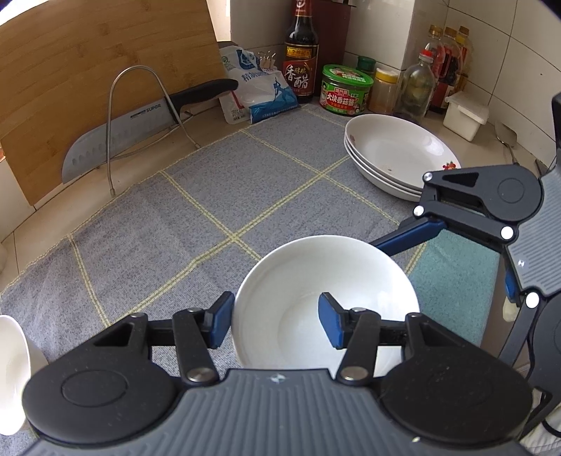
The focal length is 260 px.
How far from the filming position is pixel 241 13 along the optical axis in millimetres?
362

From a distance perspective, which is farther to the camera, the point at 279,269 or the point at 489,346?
the point at 489,346

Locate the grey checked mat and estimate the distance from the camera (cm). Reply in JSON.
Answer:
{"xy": [210, 210], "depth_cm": 28.6}

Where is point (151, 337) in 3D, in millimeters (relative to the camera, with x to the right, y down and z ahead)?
(-51, 41, 90)

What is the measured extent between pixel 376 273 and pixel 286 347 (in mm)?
75

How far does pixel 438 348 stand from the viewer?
0.06m

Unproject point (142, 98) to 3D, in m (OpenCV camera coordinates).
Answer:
(-0.180, -0.183, 0.280)

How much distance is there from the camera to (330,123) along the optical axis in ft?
1.42

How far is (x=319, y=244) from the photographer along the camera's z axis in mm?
170

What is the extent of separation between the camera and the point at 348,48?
18.92 inches

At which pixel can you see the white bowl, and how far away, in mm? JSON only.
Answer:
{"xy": [292, 304], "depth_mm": 172}

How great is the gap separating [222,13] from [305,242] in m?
0.48

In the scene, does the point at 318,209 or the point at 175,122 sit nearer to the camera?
the point at 318,209

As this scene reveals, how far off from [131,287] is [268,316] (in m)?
0.15

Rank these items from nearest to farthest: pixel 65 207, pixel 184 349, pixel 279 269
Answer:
pixel 184 349
pixel 279 269
pixel 65 207

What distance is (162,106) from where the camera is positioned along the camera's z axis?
0.30m

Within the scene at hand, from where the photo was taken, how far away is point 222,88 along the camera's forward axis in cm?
35.7

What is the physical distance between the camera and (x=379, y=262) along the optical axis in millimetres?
159

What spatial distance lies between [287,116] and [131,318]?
436 mm
